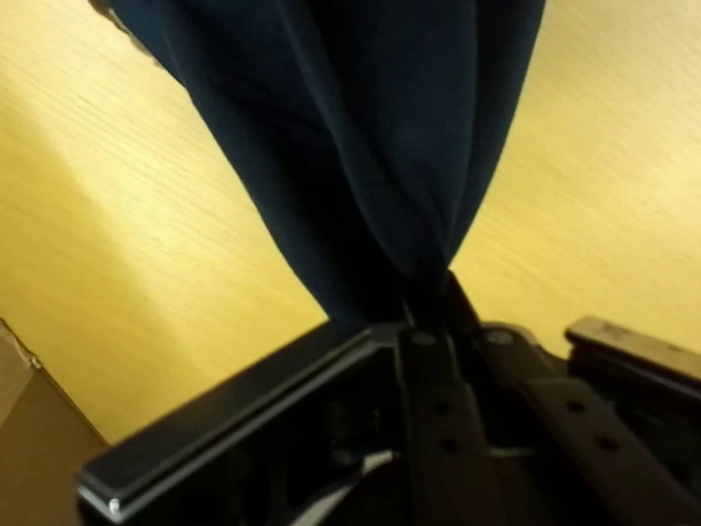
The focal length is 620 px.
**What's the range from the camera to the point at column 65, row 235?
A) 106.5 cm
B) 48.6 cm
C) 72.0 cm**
B)

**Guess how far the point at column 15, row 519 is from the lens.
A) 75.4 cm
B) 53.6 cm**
B)

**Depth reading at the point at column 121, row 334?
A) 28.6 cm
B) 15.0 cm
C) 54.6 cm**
C)

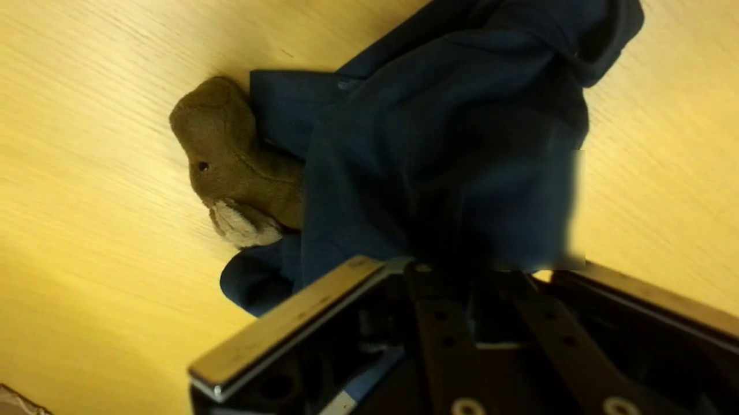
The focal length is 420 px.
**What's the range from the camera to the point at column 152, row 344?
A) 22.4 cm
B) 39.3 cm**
B)

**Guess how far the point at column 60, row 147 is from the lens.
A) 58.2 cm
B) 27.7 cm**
B)

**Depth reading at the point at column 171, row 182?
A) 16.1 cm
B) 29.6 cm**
B)

